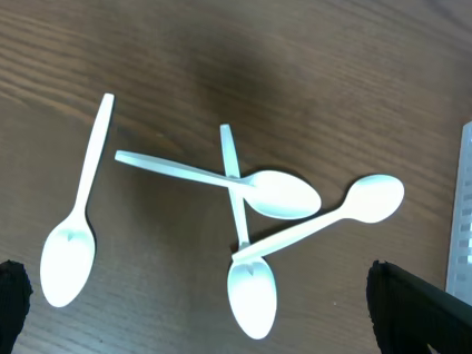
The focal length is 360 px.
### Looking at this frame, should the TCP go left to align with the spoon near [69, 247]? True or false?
true

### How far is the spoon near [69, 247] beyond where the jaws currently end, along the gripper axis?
~13.7 cm

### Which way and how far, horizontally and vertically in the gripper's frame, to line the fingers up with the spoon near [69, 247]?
left by 9.1 cm and down by 10.6 cm

